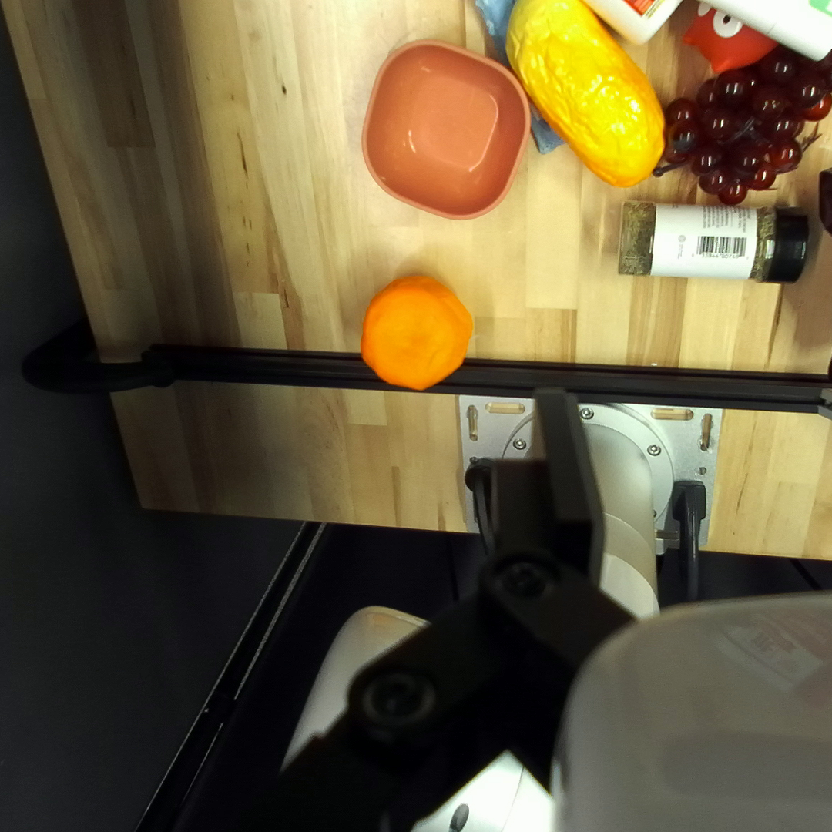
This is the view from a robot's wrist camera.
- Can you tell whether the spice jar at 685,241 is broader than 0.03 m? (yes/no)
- Yes.
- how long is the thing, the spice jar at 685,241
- 0.106 m.
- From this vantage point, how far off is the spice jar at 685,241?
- 0.473 m.
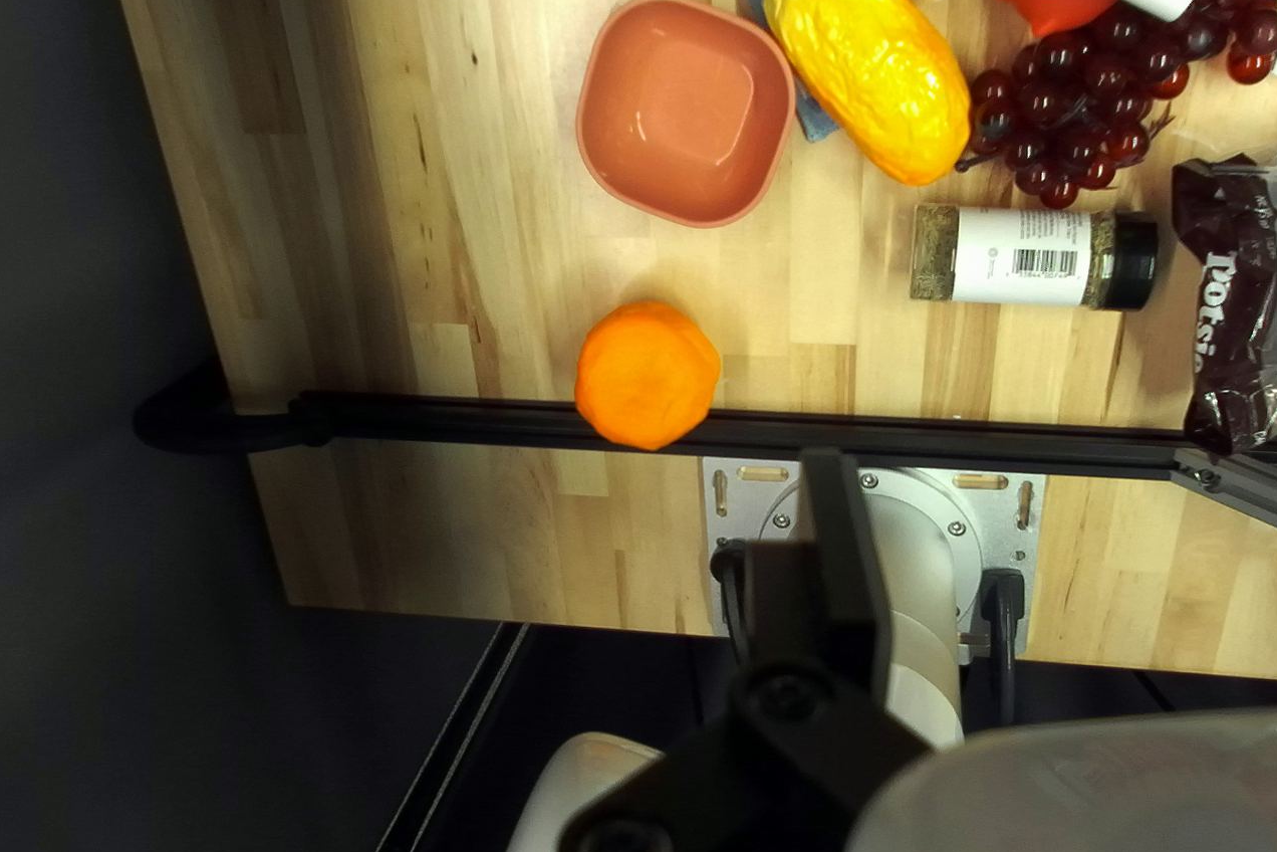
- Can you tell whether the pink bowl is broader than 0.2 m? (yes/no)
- No.
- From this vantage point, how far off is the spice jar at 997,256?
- 0.474 m.
